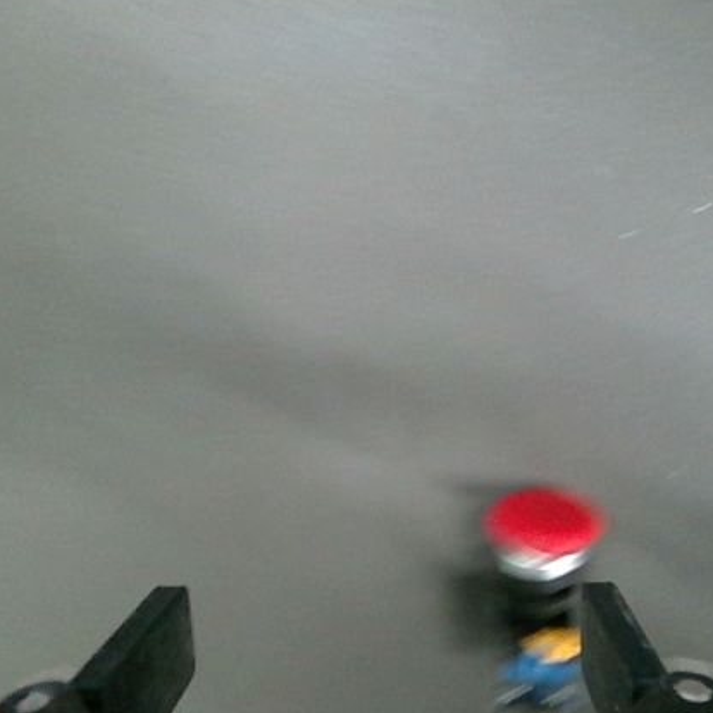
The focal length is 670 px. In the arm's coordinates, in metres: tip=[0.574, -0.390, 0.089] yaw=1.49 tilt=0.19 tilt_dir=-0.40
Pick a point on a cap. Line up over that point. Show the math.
Cap: at (541, 527)
Going straight down, the gripper lands at: (418, 474)
Gap right in the image ≈ 0.045 m
Gap up in the image ≈ -0.010 m
Image right, in the arm's axes = (cos(yaw), sin(yaw)) = (cos(1.49), sin(1.49)) = (0.081, 0.997)
Image up, in the arm's axes = (-sin(yaw), cos(yaw)) = (-0.997, 0.081)
Move = gap right × image right + gap up × image up = 0.045 × (0.081, 0.997) + (-0.010) × (-0.997, 0.081) = (0.014, 0.044) m
Goal = tip + move = (0.574, -0.390) + (0.014, 0.044) = (0.588, -0.346) m
Length of the move = √(0.014² + 0.044²) = 0.046 m
Lined up already (within 0.02 m)? 0.046 ≥ 0.02, so no
